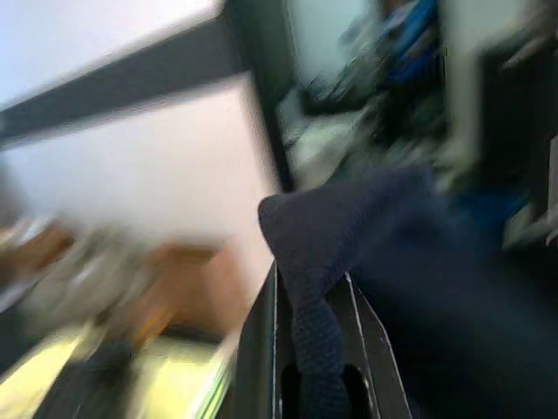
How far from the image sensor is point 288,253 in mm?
79

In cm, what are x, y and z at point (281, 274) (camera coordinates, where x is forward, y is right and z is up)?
(7.7, 0.0, -1.4)

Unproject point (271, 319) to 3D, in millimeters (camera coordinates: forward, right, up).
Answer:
(69, -2, -22)

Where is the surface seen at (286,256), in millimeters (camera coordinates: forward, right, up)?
(79, 1, -10)

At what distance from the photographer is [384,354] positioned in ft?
0.22

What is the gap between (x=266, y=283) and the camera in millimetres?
77

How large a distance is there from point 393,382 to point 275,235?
40 millimetres

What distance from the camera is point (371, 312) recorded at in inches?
2.84

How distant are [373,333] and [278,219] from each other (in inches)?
1.40

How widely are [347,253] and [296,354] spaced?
2.3cm

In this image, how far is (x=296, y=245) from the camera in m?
0.08

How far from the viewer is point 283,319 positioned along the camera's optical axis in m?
0.07

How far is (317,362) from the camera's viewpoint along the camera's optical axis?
0.06 metres

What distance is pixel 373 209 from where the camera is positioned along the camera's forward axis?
8.3 centimetres

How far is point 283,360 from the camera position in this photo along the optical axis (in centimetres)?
6.3
